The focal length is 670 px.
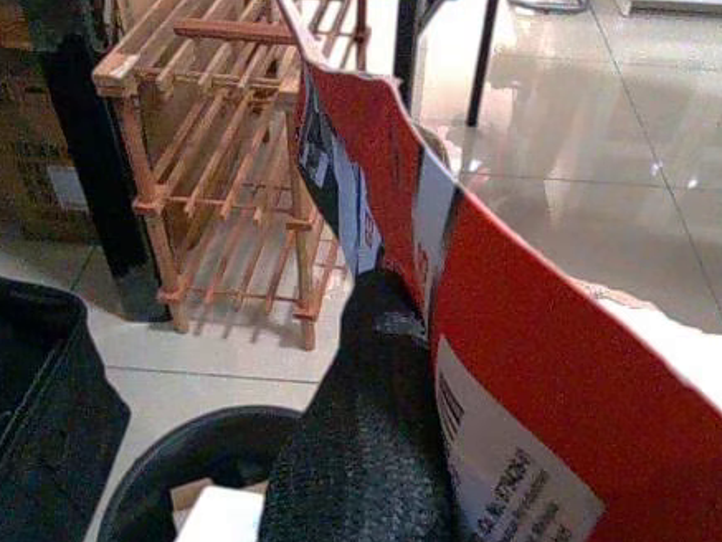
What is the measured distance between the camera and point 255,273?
41.38 inches

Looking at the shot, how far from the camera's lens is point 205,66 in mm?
756

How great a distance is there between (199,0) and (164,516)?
2.015 feet

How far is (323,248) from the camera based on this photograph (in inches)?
42.37

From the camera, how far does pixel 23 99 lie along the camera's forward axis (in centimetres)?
91.7

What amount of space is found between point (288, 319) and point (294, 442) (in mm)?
931

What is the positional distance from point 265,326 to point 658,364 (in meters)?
0.948

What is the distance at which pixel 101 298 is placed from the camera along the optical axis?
1019mm

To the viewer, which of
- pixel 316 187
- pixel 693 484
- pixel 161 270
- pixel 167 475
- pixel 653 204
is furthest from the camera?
pixel 653 204

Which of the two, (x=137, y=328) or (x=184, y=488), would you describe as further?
(x=137, y=328)

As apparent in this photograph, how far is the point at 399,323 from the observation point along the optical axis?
2.99 inches

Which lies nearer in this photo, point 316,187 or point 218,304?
point 316,187

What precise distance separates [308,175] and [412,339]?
0.070 meters

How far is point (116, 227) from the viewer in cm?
86.9

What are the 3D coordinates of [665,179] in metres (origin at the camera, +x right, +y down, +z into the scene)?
(0.581, -0.175, 1.251)

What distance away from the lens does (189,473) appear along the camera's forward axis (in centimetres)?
64.8

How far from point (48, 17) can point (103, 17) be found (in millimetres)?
57

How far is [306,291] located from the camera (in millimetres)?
885

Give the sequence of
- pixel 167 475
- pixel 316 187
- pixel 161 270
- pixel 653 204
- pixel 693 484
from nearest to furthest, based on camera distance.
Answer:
pixel 693 484 < pixel 316 187 < pixel 167 475 < pixel 161 270 < pixel 653 204

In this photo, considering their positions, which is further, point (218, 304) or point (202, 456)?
point (218, 304)

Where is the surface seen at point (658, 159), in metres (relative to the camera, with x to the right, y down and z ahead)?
(0.588, -0.220, 1.293)

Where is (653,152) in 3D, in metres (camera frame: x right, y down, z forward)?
(0.586, -0.236, 1.311)

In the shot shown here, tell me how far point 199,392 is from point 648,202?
84.8cm
